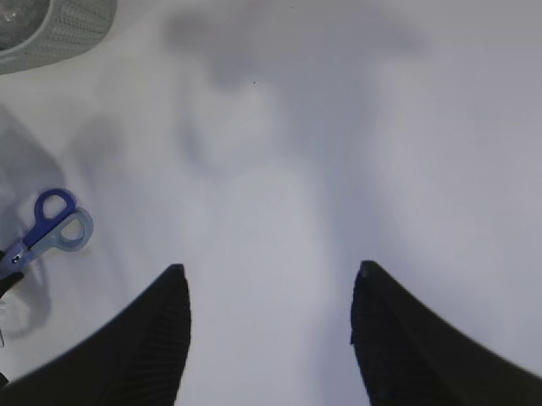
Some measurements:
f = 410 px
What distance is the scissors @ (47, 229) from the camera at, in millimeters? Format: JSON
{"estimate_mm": 329}

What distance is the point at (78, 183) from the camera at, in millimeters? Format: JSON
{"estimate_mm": 327}

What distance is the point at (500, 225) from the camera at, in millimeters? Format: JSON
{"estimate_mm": 303}

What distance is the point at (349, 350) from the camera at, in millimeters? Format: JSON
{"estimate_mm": 327}

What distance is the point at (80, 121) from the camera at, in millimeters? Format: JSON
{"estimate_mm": 319}

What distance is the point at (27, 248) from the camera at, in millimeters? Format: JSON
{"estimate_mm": 334}

